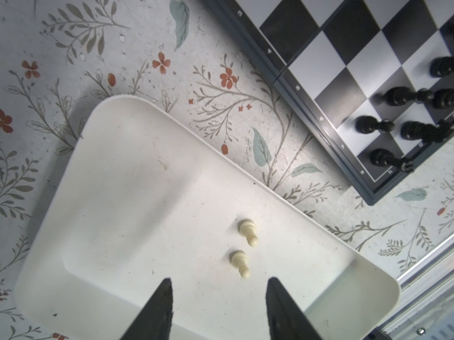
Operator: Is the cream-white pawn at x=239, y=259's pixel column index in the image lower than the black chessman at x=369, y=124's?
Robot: yes
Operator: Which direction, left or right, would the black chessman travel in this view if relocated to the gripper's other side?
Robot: left
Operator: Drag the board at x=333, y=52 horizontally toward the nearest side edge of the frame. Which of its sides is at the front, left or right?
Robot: right
